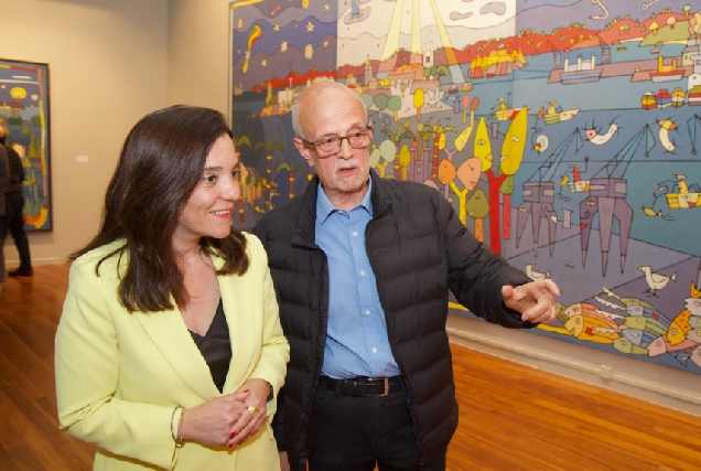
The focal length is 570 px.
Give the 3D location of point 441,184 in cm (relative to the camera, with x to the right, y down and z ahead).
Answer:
(77, -43, 487)

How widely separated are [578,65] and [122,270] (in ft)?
11.6

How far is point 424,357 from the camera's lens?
171 cm

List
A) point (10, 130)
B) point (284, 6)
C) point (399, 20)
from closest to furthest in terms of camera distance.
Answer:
point (399, 20), point (284, 6), point (10, 130)

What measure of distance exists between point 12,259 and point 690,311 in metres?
8.14

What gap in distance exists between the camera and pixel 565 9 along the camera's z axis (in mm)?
3943

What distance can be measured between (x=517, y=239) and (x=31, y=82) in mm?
7064

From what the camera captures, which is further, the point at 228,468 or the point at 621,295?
the point at 621,295

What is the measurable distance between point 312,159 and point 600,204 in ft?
8.74

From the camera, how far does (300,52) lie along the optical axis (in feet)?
20.9

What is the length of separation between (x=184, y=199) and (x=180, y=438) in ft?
1.76

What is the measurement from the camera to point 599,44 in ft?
12.4

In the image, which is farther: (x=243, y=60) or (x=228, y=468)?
(x=243, y=60)

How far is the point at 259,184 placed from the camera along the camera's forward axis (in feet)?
23.0

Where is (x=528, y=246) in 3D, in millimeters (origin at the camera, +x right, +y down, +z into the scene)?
(1329, 82, 4281)

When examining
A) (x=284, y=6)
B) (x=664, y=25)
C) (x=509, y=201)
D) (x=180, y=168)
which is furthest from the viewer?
(x=284, y=6)

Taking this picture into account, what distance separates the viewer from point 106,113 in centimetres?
863

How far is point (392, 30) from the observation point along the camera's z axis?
5223 mm

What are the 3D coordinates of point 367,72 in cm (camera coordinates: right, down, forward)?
(16, -156, 549)

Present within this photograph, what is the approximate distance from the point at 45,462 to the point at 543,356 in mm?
3320

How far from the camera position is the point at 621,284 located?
3.78 metres

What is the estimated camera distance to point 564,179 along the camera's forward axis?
158 inches

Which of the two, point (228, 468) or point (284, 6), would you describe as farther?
point (284, 6)
